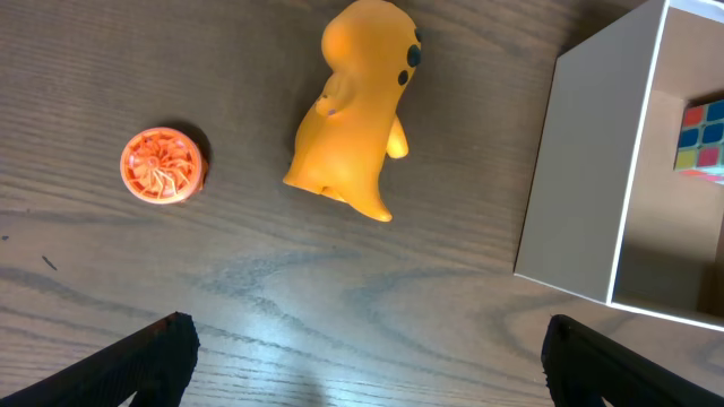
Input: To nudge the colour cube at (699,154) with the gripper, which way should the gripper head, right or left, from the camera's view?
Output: Right.
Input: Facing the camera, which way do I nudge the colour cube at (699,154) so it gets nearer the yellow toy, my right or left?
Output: Right.
